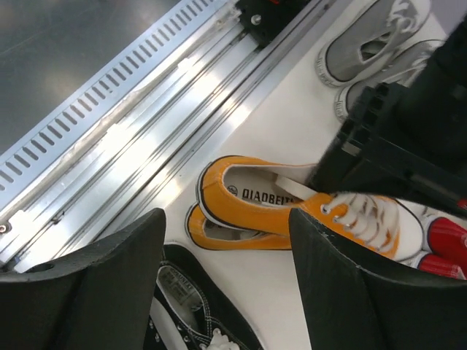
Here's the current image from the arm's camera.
### To move the view from the grey shoe located at [384, 23] over to the orange shoe located at [211, 236], should the frame pan right or left?
left

### Should I advise someone starting from the grey shoe located at [384, 23] to search to the right in the image for the black shoe located at [203, 313]?
no

### Suppose the red shoe located at [445, 238] and the black shoe located at [203, 313] trade spots. Would the red shoe located at [445, 238] then be the one farther left in the image?
yes

### To nudge the red shoe located at [445, 238] with the gripper, which way should the gripper head, left or right, from the camera's view?
right

